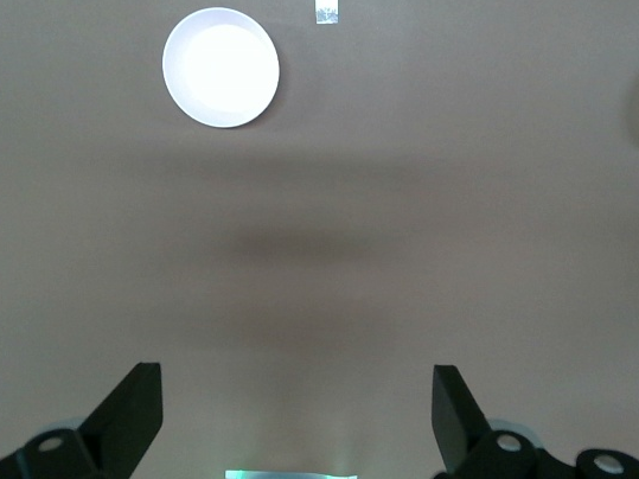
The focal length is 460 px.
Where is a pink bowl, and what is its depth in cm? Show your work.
Position in the image: (222, 69)
Edges: (221, 7), (221, 127)
Size in the image = 127 - 7 = 120 px
Actual size: about 12.8 cm
Depth = focal length * actual size / size in the image = 460 * 12.8 / 120 = 49.1 cm
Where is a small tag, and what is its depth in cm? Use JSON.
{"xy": [327, 8], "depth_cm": 49.9}
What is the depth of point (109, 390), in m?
0.629
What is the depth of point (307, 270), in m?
0.588
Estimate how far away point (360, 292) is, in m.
0.597
